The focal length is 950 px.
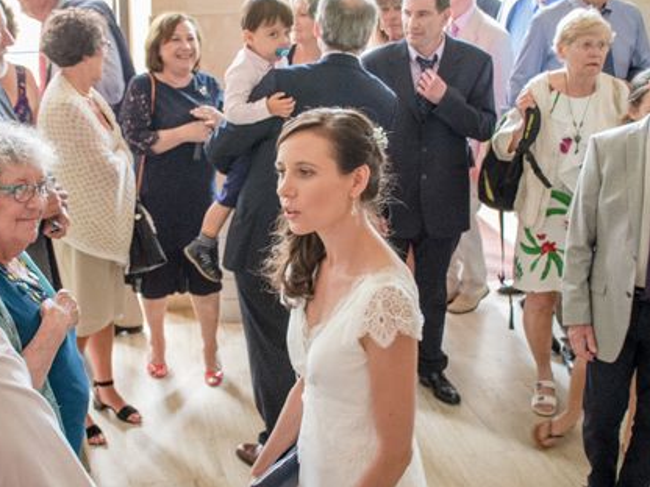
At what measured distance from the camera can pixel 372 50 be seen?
154 inches

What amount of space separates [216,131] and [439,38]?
109cm

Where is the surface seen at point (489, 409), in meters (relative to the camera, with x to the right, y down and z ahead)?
(0.69, 0.70, 4.10)

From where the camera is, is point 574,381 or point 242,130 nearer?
point 242,130

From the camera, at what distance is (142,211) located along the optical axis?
3.69 m

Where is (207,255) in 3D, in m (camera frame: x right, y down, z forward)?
(-0.47, 0.05, 3.77)

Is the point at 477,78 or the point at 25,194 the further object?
the point at 477,78

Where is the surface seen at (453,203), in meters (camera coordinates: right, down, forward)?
(0.52, -0.16, 3.91)

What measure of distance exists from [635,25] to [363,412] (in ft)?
10.7

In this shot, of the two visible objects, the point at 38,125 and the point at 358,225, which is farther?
the point at 38,125

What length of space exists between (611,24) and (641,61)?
226mm

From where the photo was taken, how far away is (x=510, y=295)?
4.98m

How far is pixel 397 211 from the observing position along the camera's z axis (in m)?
3.94

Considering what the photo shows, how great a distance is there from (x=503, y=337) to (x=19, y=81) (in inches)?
102

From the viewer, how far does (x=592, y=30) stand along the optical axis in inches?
144

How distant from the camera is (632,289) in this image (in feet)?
9.81

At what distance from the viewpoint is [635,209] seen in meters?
2.97

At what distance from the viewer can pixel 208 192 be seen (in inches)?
160

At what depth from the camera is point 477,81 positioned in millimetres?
3859

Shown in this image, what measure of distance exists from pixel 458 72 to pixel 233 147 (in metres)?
1.11

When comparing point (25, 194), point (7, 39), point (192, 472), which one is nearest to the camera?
point (25, 194)

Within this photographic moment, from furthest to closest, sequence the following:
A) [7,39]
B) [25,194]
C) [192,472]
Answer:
[192,472], [7,39], [25,194]

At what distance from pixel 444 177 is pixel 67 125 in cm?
150
